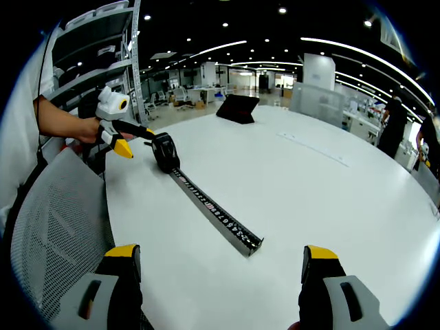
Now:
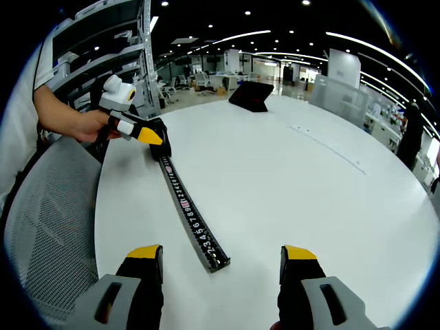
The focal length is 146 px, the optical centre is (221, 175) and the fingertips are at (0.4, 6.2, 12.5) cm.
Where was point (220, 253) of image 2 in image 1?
[253, 237]
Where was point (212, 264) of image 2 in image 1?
[249, 248]
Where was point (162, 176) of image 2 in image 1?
[177, 185]
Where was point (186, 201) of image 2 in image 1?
[209, 203]
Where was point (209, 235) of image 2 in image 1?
[239, 226]
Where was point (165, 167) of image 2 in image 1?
[178, 177]
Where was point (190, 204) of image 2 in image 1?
[214, 205]
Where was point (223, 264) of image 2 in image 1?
[257, 246]
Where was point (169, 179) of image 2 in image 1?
[186, 187]
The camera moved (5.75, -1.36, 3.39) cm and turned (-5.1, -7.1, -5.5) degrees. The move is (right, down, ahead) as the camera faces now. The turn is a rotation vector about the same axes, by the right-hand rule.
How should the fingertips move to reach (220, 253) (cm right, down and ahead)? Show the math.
Match in image 1: (253, 237)
Lens distortion: small
With the camera's turn undone = (253, 237) rotated by (5.1, 7.1, 5.5) degrees = (266, 228)
Shift in x = 266 - 220 = 46 px
Pixels from centre = 266 - 221 = 45 px
Depth = (focal length * move right - pixels from centre * move ahead) / shift = (146 * 5.75 - 45 * 3.39) / 46 = (839.5 - 152.55) / 46 = 686.95 / 46 = 14.9 cm
Right of the camera: about -0.1 cm
Down from the camera: about 8.9 cm
Offset = (right, down, depth) - fingertips = (-0.1, 8.9, 14.9) - (0.4, 6.2, 12.5) = (-0.5, 2.7, 2.4) cm
Would the fingertips close on that exact spot? no
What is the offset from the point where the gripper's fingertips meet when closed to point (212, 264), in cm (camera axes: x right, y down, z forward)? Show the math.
Match in image 1: (249, 248)
Lens distortion: too large to triangulate
Depth: about 13.5 cm
Right of the camera: about -1.0 cm
Down from the camera: about 9.5 cm
Offset = (right, down, depth) - fingertips = (-1.0, 9.5, 13.5) - (0.4, 6.2, 12.5) = (-1.4, 3.3, 1.0) cm
Would the fingertips close on that exact spot? no
